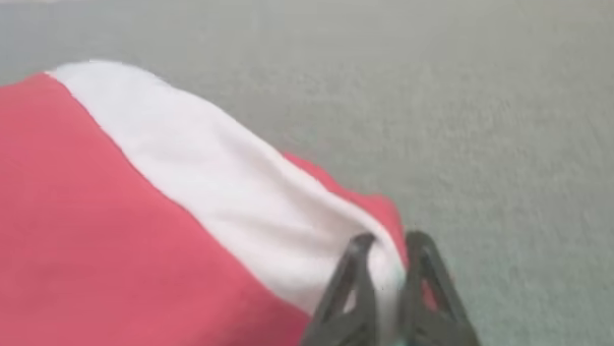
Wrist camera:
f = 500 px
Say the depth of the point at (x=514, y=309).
From where the picture was taken, the point at (x=514, y=309) is about 0.173m away.

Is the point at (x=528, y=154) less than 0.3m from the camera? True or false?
True

